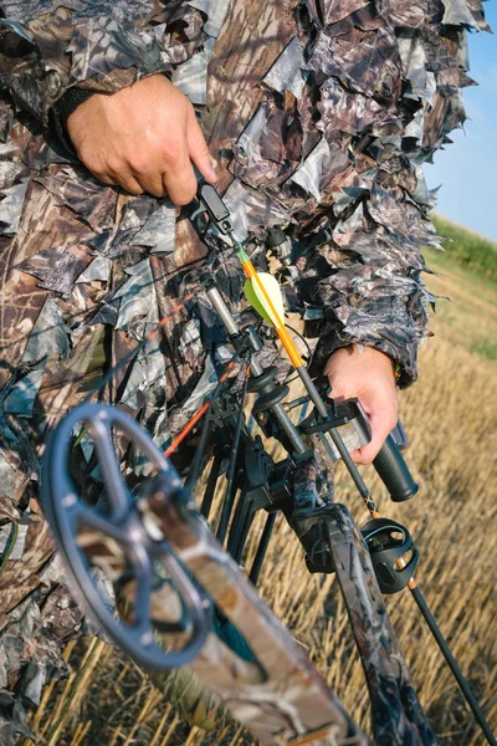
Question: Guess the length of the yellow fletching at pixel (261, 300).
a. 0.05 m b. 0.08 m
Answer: a

